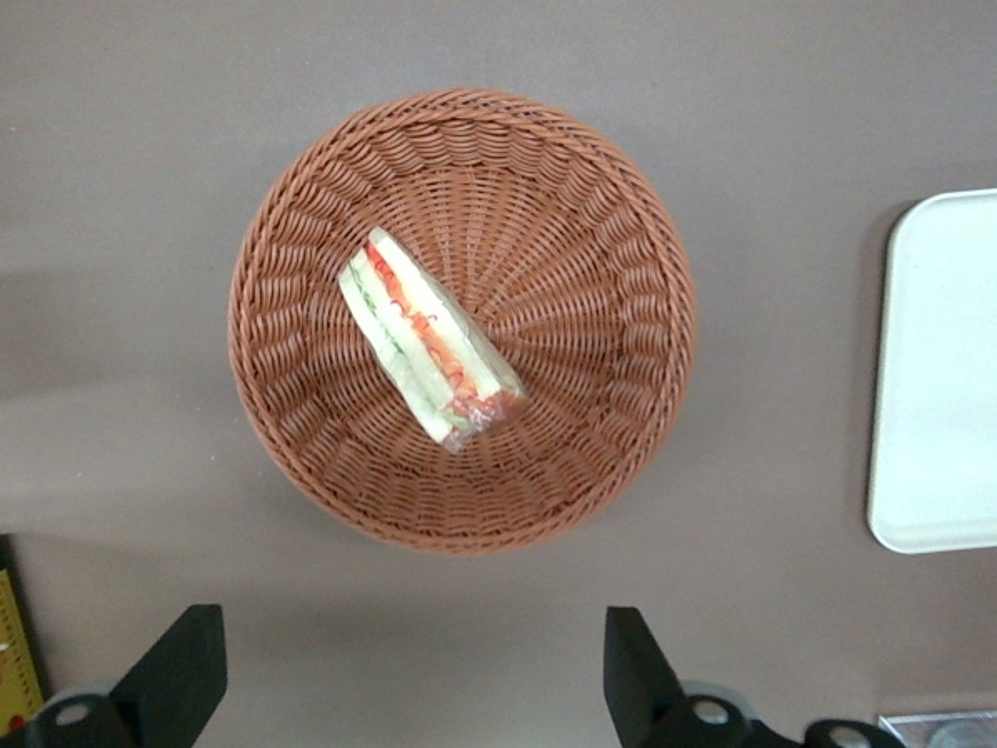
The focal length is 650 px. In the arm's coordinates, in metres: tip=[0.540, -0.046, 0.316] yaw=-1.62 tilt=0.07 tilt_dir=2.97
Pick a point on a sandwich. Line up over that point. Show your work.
Sandwich: at (429, 345)
Where the gripper would land: (445, 427)
Gap right in the image ≈ -0.009 m
Gap up in the image ≈ 0.040 m
Image right, in the arm's axes = (cos(yaw), sin(yaw)) = (cos(-1.62), sin(-1.62)) = (-0.049, -0.999)
Image up, in the arm's axes = (-sin(yaw), cos(yaw)) = (0.999, -0.049)
Move = gap right * image right + gap up * image up = -0.009 * (-0.049, -0.999) + 0.040 * (0.999, -0.049) = (0.040, 0.007) m
Goal = tip + move = (0.540, -0.046) + (0.040, 0.007) = (0.580, -0.039) m
Distance to move = sqrt(0.040^2 + 0.007^2) = 0.041 m
Lined up before the move (within 0.02 m)? 0.041 >= 0.02, so no
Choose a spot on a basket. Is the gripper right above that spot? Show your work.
Basket: at (634, 249)
Where the gripper would land: (445, 427)
Gap right in the image ≈ 0.118 m
Gap up in the image ≈ 0.092 m
Image right, in the arm's axes = (cos(yaw), sin(yaw)) = (cos(-1.62), sin(-1.62)) = (-0.049, -0.999)
Image up, in the arm's axes = (-sin(yaw), cos(yaw)) = (0.999, -0.049)
Move = gap right * image right + gap up * image up = 0.118 * (-0.049, -0.999) + 0.092 * (0.999, -0.049) = (0.086, -0.122) m
Goal = tip + move = (0.540, -0.046) + (0.086, -0.122) = (0.626, -0.168) m
Distance to move = sqrt(0.086^2 + (-0.122)^2) = 0.149 m
Lined up (within 0.02 m)? 0.149 >= 0.02, so no
